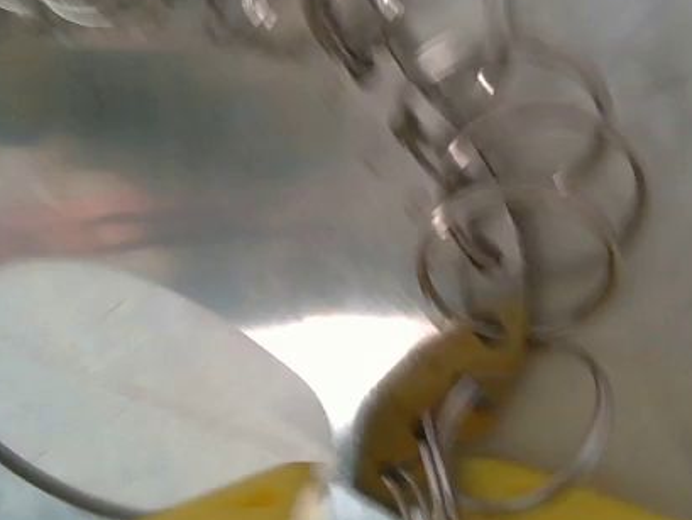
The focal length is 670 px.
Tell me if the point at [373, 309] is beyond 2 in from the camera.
yes

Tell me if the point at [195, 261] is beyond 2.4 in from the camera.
yes

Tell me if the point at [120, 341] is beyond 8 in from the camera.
no

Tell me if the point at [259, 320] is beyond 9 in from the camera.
no

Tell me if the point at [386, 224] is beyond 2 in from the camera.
yes

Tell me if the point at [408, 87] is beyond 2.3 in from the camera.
yes

